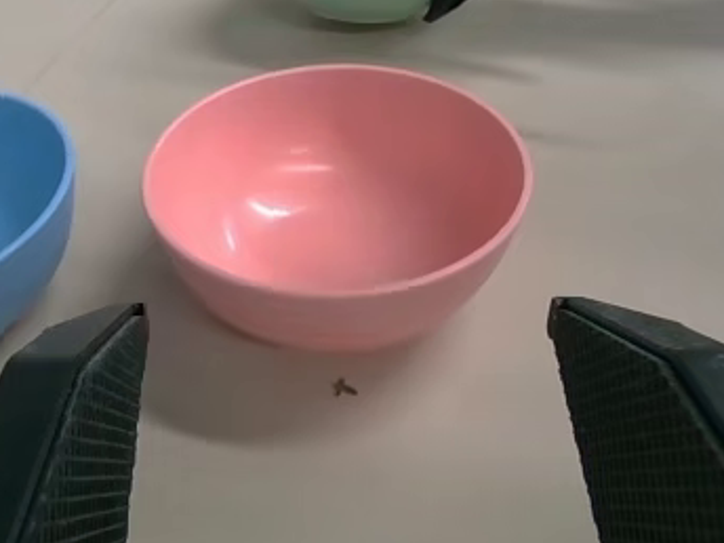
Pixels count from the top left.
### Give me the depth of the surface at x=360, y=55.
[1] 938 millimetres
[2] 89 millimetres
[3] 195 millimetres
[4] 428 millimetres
4

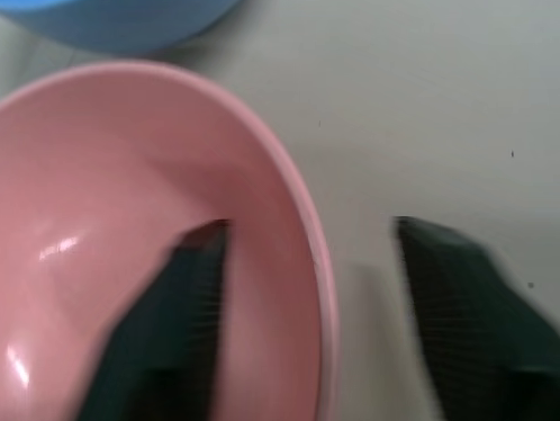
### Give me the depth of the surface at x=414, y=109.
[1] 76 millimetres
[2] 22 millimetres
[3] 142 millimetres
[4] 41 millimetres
3

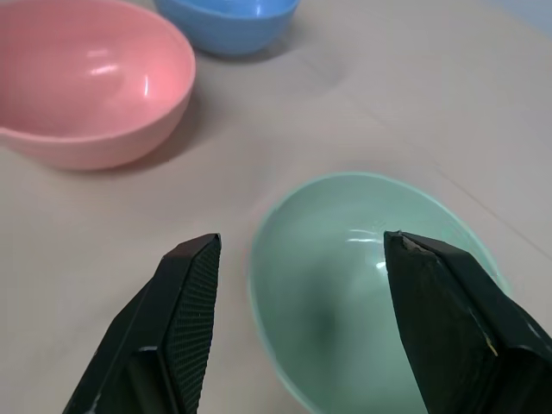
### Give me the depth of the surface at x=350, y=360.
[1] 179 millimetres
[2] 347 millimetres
1

